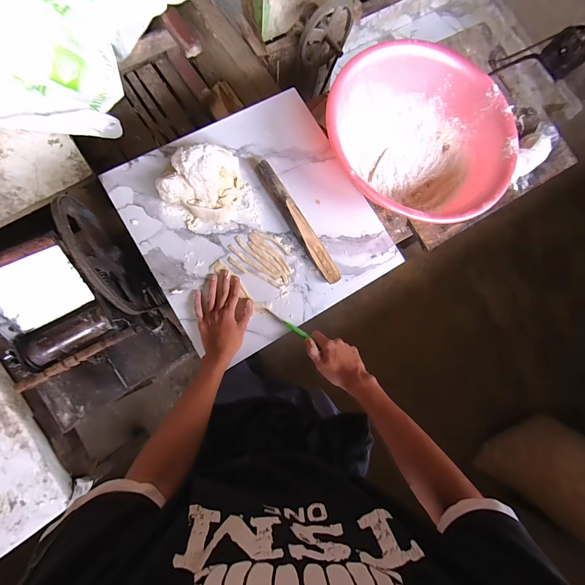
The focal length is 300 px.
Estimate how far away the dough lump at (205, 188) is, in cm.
61.4
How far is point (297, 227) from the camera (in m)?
0.62
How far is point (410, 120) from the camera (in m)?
0.60
